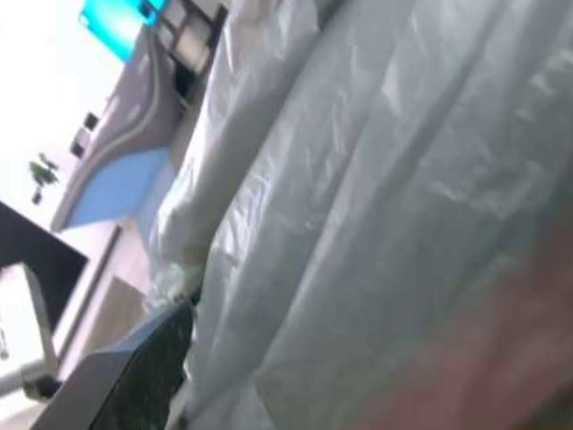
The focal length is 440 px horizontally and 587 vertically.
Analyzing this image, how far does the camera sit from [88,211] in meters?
5.401

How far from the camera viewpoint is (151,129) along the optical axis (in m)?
5.294

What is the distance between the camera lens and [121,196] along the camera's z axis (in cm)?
545.6

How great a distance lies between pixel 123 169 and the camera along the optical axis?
17.581 ft
